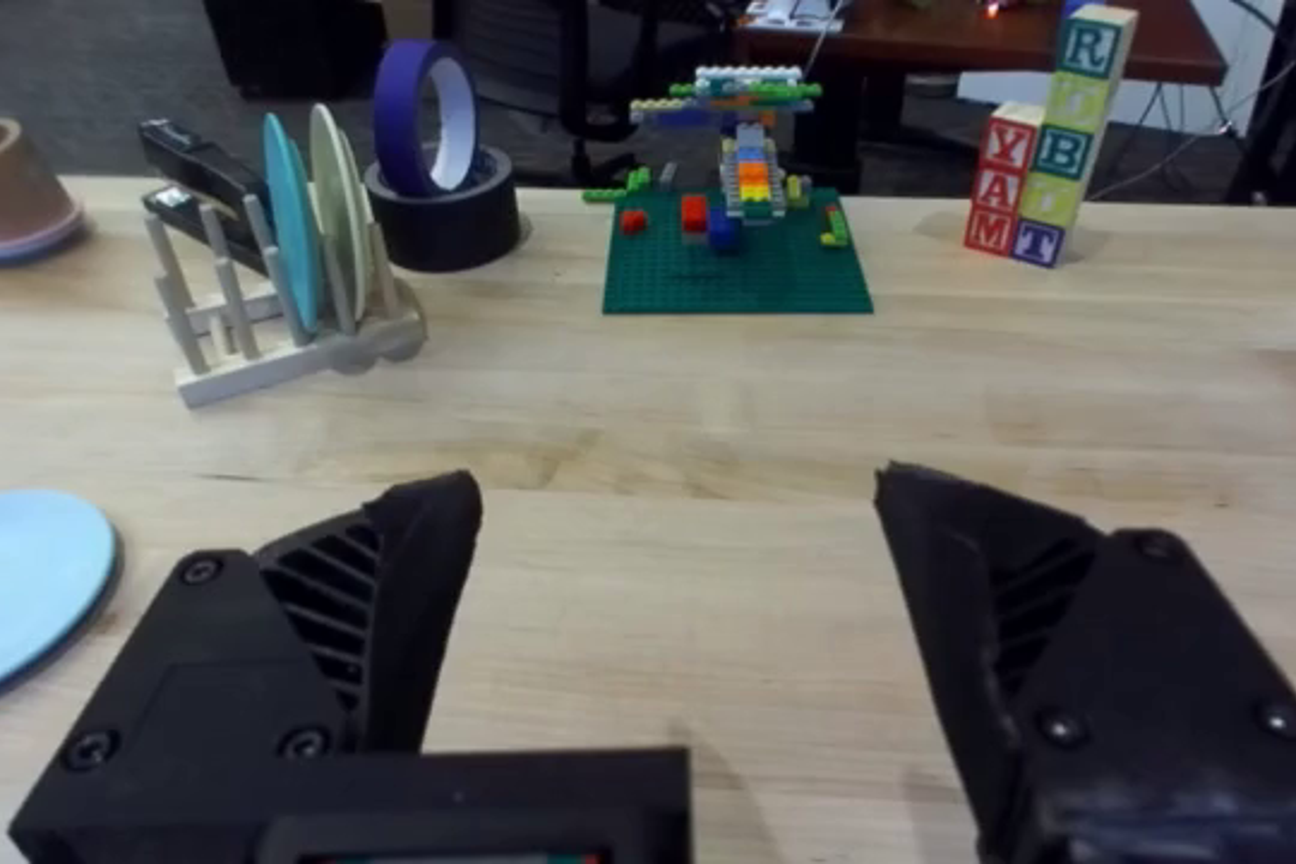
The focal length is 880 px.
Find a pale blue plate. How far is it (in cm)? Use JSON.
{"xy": [296, 238], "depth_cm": 44.0}
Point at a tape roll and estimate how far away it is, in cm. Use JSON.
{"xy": [418, 63], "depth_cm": 49.6}
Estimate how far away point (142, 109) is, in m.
3.119
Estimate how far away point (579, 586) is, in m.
0.361
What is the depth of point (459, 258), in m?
0.551
